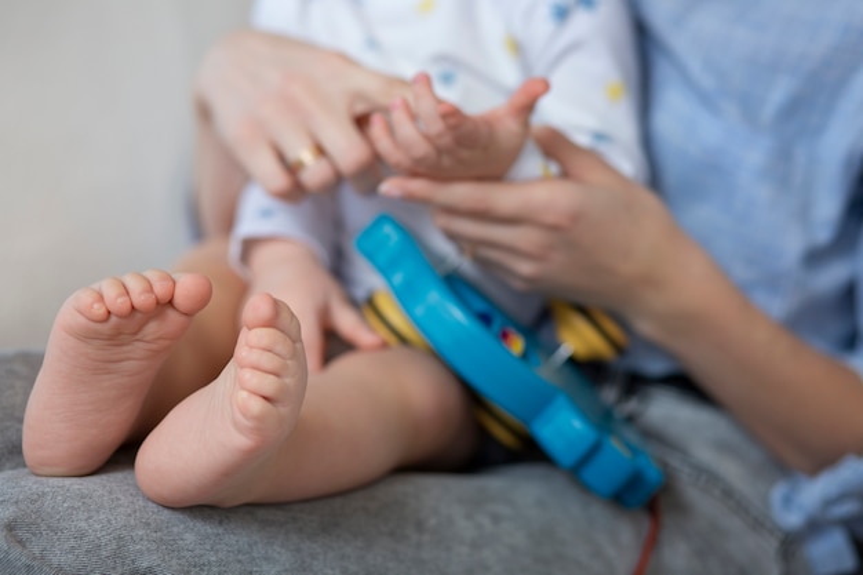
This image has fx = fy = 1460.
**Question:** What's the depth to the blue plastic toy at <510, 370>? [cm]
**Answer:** The depth is 78 centimeters.

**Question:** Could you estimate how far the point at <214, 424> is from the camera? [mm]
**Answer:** Looks like 605 millimeters.

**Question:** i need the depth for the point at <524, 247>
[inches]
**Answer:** Approximately 33 inches.

